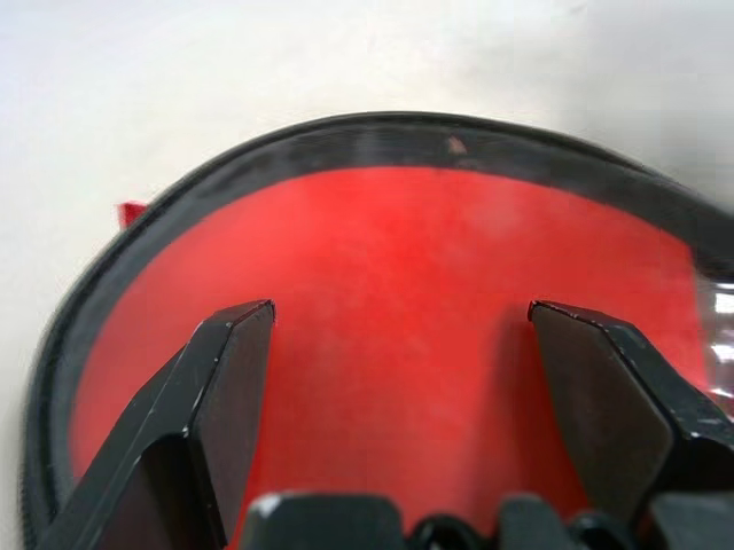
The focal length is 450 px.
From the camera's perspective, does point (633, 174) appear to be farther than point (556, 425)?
Yes

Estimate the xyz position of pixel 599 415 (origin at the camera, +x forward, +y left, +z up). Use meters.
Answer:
(0.073, -0.037, -0.022)

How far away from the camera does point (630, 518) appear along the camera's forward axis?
0.216ft

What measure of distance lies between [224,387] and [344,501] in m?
0.025

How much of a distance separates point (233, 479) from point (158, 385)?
0.062 feet

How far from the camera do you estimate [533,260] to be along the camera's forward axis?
11.6cm

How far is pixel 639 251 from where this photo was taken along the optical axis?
0.117 metres

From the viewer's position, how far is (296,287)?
0.378ft

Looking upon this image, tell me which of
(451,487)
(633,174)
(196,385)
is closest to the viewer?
(196,385)

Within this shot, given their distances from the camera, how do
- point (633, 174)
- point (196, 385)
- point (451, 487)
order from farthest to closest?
point (633, 174)
point (451, 487)
point (196, 385)

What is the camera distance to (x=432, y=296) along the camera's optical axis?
113 millimetres

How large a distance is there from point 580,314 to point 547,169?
0.063 metres

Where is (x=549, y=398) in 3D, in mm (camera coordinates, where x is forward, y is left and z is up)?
(93, -37, -25)

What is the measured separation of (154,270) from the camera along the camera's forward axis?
0.375ft

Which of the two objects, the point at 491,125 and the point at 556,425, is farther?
the point at 491,125

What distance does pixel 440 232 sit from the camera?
124 mm

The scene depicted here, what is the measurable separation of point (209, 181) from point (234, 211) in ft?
0.045

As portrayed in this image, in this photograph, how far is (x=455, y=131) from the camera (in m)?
0.142

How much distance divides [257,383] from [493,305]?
0.058 meters

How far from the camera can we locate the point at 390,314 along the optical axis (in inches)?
4.34

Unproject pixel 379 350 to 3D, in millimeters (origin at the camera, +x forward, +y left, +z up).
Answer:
(105, -2, -17)

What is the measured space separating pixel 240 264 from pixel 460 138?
0.077 meters
